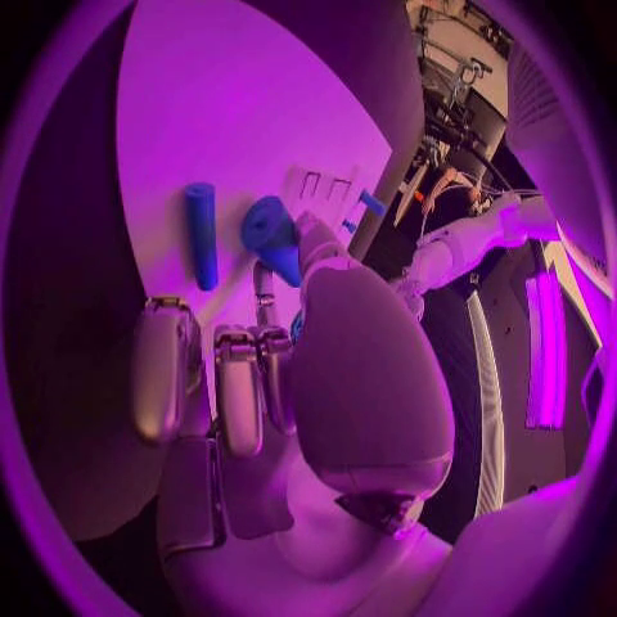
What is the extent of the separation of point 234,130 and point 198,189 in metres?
0.03

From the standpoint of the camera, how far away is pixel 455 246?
1.058 ft

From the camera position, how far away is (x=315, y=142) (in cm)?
11.5

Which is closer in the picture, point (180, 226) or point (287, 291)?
point (180, 226)

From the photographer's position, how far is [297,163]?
11.6cm

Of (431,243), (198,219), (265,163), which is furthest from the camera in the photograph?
(431,243)

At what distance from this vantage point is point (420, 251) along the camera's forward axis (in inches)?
14.44

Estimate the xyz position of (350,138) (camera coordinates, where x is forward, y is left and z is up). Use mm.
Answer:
(144, -49, 142)

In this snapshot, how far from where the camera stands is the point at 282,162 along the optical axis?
0.10 metres

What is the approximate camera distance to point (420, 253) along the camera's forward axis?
362 mm

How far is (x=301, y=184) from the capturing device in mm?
119

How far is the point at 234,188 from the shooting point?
3.50 inches

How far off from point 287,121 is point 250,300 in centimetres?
13.0

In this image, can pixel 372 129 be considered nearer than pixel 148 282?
No

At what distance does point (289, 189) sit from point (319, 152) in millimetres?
40

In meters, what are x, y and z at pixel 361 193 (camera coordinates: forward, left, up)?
(0.237, -0.090, 0.142)

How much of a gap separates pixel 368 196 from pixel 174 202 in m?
0.25

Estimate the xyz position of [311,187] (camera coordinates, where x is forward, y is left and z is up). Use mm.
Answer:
(127, -7, 79)

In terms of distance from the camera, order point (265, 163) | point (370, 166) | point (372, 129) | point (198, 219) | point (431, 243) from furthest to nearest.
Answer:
point (431, 243) → point (370, 166) → point (372, 129) → point (265, 163) → point (198, 219)

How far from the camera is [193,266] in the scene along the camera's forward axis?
0.10 meters

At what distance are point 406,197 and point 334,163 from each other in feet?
5.48

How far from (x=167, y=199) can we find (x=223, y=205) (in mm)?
34

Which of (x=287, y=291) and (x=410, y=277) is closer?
(x=287, y=291)
